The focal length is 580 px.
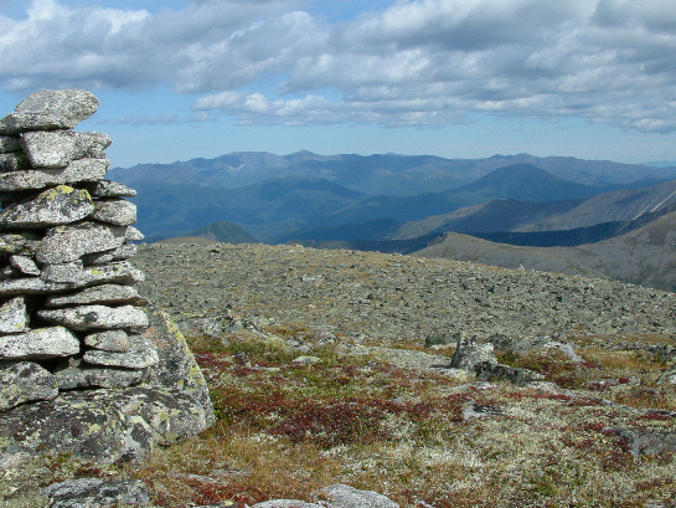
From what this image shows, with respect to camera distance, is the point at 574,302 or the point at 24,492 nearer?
the point at 24,492

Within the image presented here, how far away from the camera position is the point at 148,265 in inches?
2506

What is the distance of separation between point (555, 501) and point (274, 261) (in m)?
54.6

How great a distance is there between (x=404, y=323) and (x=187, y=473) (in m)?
30.7

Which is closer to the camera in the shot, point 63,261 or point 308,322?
point 63,261

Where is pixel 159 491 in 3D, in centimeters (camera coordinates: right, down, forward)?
(-408, 542, 1313)

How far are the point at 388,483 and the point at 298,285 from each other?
40964 mm

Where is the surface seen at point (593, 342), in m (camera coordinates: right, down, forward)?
(17.93, 6.21, 40.51)

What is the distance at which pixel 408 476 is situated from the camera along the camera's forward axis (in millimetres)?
15375

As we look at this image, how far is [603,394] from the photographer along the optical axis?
981 inches

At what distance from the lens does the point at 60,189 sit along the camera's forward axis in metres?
18.8

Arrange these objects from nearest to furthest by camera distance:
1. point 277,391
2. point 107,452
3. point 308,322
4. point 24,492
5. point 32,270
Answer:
point 24,492 < point 107,452 < point 32,270 < point 277,391 < point 308,322

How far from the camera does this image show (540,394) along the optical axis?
23062 mm

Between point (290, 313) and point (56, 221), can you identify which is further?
point (290, 313)

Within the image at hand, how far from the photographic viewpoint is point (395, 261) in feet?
227

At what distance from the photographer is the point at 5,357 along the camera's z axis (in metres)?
16.8

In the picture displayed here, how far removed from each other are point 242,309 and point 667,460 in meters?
34.8

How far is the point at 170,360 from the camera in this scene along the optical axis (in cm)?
2062

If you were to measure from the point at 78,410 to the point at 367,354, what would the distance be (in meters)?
18.3

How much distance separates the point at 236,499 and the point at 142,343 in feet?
26.3

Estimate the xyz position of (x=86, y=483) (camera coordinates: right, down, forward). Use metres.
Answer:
(-5.57, 5.09, 12.74)

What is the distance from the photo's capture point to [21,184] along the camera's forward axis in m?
18.4

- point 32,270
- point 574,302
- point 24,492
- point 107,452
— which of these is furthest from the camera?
point 574,302
